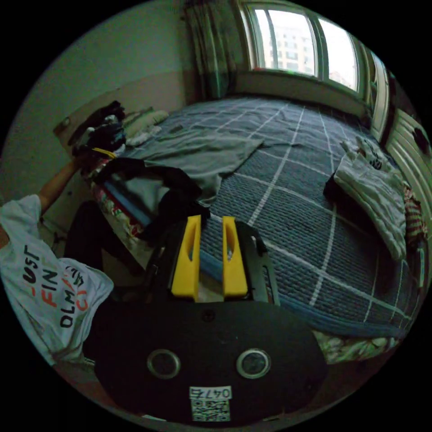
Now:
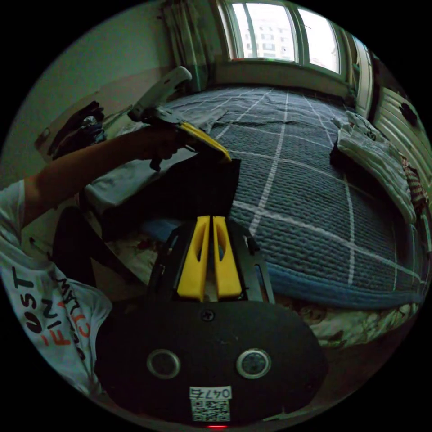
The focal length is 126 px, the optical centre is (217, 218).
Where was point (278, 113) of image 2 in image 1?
[287, 133]
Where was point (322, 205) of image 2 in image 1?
[301, 233]
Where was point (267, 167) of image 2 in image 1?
[260, 193]
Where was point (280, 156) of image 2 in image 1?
[275, 183]
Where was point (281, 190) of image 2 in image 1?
[267, 216]
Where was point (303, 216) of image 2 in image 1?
[280, 242]
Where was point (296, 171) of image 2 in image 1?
[286, 199]
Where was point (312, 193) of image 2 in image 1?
[295, 222]
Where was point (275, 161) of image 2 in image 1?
[270, 188]
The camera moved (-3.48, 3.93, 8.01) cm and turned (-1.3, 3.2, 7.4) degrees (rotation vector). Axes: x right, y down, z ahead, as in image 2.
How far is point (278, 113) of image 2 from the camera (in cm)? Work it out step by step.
In image 1: (287, 133)
Lens distortion: too large to triangulate
Estimated depth: about 58.7 cm
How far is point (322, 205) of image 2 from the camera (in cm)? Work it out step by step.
In image 1: (301, 233)
Lens distortion: too large to triangulate
Estimated depth: about 25.1 cm
